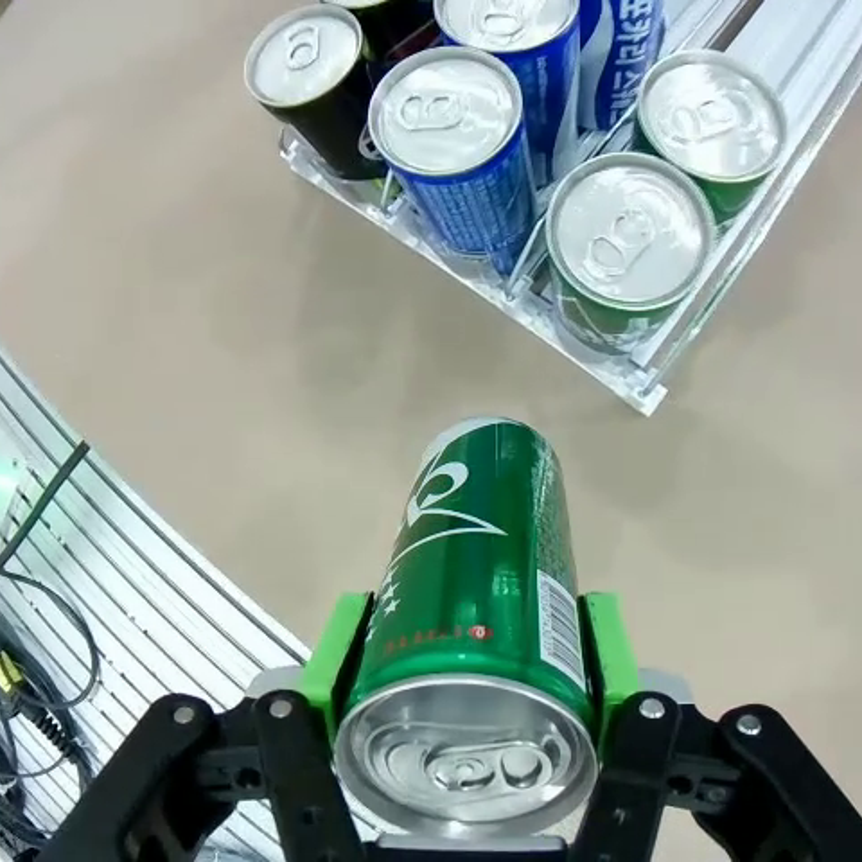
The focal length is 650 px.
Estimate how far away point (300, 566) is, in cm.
35.5
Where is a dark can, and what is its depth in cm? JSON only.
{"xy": [307, 70], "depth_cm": 22.1}
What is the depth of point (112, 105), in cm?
37.9
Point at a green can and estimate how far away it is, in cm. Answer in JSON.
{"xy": [462, 731], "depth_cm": 9.9}
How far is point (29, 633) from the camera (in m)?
0.547
